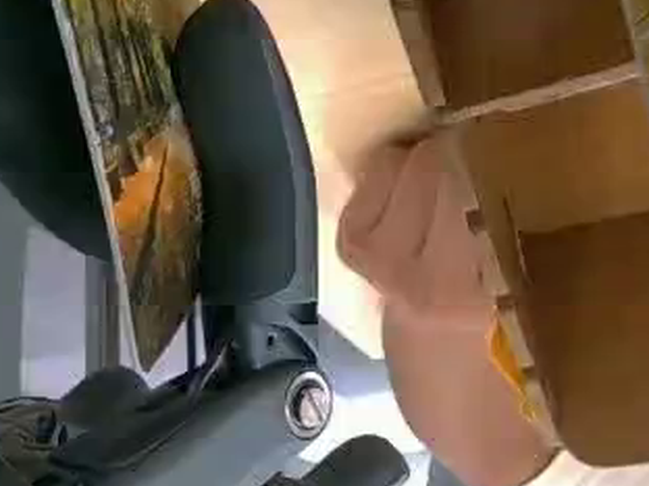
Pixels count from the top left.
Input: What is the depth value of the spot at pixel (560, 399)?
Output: 0.239 metres
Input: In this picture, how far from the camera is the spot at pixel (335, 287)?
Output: 0.507 metres
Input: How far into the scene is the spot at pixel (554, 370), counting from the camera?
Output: 0.242 metres
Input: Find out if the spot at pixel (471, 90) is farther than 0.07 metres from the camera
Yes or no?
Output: Yes
